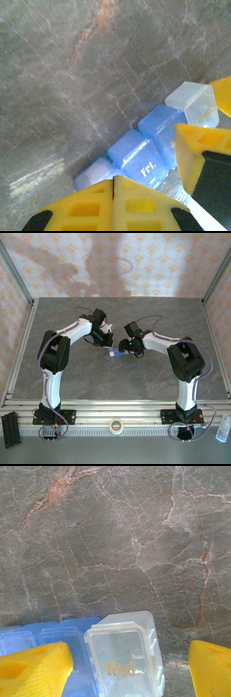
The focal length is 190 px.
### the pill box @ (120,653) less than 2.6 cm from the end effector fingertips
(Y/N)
Y

